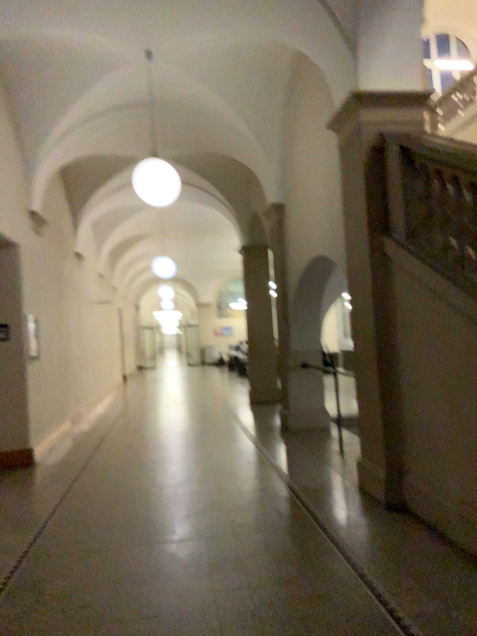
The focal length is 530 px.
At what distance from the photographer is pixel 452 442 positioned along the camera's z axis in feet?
11.2

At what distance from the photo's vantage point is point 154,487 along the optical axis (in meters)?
5.00

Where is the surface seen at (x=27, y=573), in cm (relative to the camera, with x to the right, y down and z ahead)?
(-131, 164, 333)

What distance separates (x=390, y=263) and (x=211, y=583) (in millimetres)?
2626

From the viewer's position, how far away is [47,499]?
15.6 feet

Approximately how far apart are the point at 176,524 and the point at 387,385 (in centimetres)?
197

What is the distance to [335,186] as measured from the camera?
16.4ft

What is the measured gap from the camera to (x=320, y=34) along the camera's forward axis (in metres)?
4.67

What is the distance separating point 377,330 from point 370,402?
1.93 ft

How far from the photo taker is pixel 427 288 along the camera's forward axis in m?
3.67

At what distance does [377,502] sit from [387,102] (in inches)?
128

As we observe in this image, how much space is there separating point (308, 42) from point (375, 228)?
5.97ft

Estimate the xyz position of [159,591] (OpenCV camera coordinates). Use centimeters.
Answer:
(-44, 159, 302)

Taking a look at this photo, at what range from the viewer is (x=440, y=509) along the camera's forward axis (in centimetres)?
356

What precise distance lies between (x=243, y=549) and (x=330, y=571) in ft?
2.11

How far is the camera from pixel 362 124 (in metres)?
4.49

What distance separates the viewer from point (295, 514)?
4.17m

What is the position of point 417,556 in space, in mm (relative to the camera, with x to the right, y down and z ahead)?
(1113, 1518, 3297)
